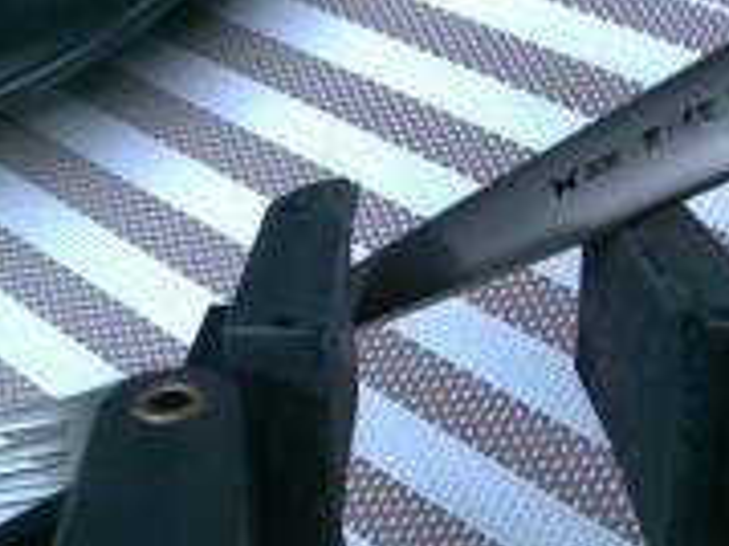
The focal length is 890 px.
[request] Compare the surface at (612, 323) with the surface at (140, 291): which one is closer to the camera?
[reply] the surface at (612, 323)
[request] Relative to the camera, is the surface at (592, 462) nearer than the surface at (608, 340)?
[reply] nope
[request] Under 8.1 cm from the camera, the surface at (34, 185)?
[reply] nope
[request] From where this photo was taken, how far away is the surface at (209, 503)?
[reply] 5.9 cm
